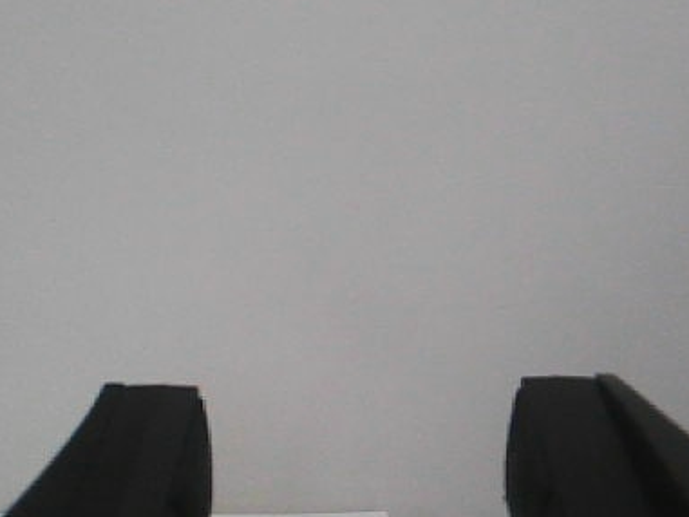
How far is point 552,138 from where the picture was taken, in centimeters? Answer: 66.0 cm
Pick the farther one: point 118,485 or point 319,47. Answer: point 319,47
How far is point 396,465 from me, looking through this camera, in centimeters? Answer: 72.7 cm
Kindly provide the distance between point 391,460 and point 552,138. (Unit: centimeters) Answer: 28.6 cm
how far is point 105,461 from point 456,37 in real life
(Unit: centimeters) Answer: 58.9 cm
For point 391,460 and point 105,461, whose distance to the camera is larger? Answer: point 391,460
